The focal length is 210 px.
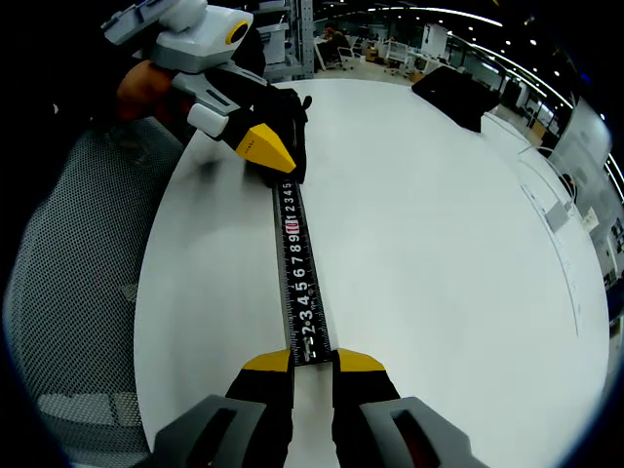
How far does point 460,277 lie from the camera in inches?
5.64

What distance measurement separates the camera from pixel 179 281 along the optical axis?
0.15 metres

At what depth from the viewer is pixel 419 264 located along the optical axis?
0.499 feet

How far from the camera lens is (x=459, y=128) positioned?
294mm

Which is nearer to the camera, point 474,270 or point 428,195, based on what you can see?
point 474,270

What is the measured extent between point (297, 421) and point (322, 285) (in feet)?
0.34

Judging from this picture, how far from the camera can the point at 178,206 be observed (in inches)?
7.85

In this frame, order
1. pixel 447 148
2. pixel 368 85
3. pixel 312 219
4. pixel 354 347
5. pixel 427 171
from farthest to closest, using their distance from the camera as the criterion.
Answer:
pixel 368 85, pixel 447 148, pixel 427 171, pixel 312 219, pixel 354 347

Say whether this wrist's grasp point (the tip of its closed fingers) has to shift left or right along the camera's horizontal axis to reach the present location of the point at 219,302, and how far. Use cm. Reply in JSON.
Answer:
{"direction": "left", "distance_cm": 7.7}

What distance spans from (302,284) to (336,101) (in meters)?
0.37

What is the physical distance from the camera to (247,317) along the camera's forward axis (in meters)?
0.14

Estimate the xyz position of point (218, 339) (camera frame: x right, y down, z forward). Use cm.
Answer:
(-7.0, 6.8, 13.1)

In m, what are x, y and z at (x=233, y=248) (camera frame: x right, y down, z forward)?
(-0.069, 0.001, 0.169)

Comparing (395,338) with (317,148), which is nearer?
(395,338)

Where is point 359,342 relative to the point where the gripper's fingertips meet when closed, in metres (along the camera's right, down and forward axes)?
(0.027, 0.003, 0.002)

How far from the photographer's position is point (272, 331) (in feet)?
0.44

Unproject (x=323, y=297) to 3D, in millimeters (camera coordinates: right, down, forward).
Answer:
(7, 36, 146)

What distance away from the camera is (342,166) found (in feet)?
0.71

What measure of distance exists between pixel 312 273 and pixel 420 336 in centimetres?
9.2

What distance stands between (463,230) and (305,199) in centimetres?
16.1

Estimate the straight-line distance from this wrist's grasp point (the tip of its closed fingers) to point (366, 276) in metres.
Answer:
0.06

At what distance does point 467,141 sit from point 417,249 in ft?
0.97

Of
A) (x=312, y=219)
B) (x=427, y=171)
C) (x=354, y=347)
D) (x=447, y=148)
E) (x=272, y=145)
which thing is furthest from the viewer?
(x=447, y=148)

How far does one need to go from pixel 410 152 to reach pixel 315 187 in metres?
0.15

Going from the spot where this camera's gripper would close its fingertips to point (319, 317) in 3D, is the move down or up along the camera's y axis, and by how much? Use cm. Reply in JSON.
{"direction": "up", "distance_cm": 2.0}

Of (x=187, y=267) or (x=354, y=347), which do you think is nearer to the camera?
(x=354, y=347)

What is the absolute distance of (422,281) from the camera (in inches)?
5.70
